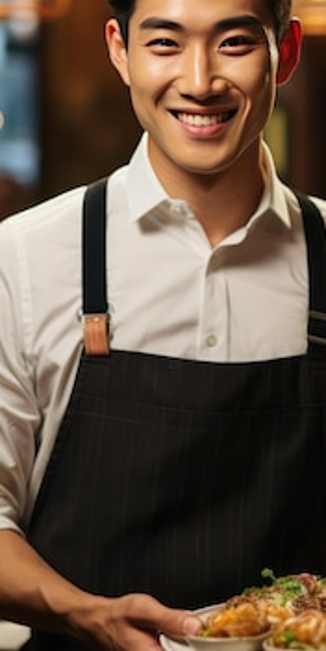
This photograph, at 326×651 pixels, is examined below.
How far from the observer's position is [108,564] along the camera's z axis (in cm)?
232

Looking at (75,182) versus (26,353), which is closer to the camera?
(26,353)

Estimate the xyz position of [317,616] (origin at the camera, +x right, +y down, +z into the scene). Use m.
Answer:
(0.18, 0.33, 2.04)

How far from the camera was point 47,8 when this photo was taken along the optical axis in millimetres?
5645

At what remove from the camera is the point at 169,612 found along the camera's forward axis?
2.01 meters

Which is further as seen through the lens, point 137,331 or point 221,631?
point 137,331

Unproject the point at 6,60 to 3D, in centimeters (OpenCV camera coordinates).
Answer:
(-94, -159, 1066)

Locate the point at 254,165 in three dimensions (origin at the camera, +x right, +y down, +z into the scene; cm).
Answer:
(12, -22, 241)

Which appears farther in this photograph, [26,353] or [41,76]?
[41,76]

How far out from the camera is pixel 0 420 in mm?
2290

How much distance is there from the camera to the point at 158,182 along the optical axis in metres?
2.40

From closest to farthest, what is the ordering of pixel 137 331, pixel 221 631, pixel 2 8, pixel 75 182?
pixel 221 631 < pixel 137 331 < pixel 2 8 < pixel 75 182

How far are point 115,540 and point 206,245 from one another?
41 cm

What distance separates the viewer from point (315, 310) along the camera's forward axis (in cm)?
240

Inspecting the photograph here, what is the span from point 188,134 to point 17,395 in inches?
16.0

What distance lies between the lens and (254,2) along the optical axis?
2280mm

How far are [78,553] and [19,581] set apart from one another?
0.53 feet

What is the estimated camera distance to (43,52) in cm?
1061

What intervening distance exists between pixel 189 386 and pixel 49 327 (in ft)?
0.66

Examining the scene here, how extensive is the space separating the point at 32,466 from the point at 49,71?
8.42m

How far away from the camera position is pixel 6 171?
10429mm

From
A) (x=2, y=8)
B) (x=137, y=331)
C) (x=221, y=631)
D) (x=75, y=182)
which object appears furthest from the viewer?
(x=75, y=182)

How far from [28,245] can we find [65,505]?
1.14 ft
